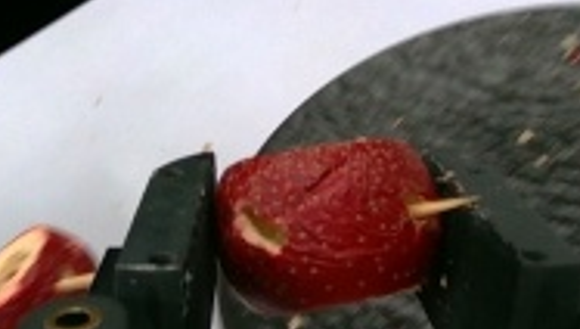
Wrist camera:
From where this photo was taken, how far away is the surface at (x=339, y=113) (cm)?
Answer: 29.0 cm.
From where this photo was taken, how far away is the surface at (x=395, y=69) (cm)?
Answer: 29.6 cm.
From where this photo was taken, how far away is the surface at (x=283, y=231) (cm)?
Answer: 8.5 cm.
